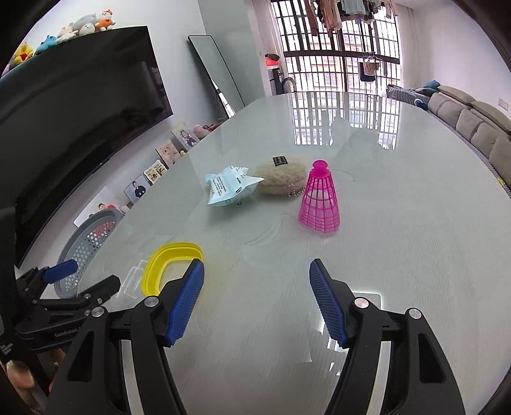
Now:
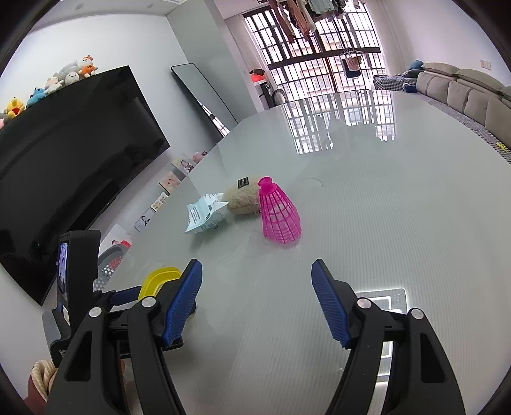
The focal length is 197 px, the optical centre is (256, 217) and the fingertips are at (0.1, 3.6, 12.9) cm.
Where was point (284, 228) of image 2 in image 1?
[329, 216]
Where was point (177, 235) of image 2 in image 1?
[187, 206]
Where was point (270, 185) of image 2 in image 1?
[323, 169]
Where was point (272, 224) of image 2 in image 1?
[317, 211]
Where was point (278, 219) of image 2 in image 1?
[324, 206]
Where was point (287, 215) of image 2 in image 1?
[333, 203]
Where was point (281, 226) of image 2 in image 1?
[326, 214]
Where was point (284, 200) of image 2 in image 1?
[332, 187]
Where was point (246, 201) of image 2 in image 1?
[282, 181]
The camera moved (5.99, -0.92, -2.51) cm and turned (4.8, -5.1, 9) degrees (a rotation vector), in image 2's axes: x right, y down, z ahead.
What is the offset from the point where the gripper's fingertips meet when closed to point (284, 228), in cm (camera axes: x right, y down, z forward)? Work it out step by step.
In image 1: (329, 216)
Lens distortion: small
Corrected for the turn = (329, 216) rotated by (-4.8, 5.1, -9) degrees = (350, 219)
Parallax in x = 350 - 284 = 66 px
Pixels from centre = 350 - 256 = 94 px
Depth = (focal length × move right - pixels from centre × move ahead) / parallax = (197 × 5.99 - 94 × (-2.51)) / 66 = (1180.03 - (-235.94)) / 66 = 1415.97 / 66 = 21.5 cm
Right of the camera = (x - centre x) × depth / focal length = (284 - 256) × 21.5 / 197 = 3.1 cm
Down from the camera = (y - centre y) × depth / focal length = (228 - 217) × 21.5 / 197 = 1.2 cm
From the fingertips = (right, down, depth) - fingertips = (3.1, 1.2, 21.5) - (0.1, 3.6, 12.9) = (3.0, -2.4, 8.6) cm
Between the fingers? no
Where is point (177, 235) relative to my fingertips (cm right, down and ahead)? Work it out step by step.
In image 1: (187, 206)
Lens distortion: too large to triangulate
Estimated depth ≈ 32.4 cm
Right of the camera ≈ -13.8 cm
Down from the camera ≈ 3.0 cm
From the fingertips = (right, down, depth) - fingertips = (-13.8, 3.0, 32.4) - (0.1, 3.6, 12.9) = (-13.9, -0.6, 19.5) cm
Between the fingers? no
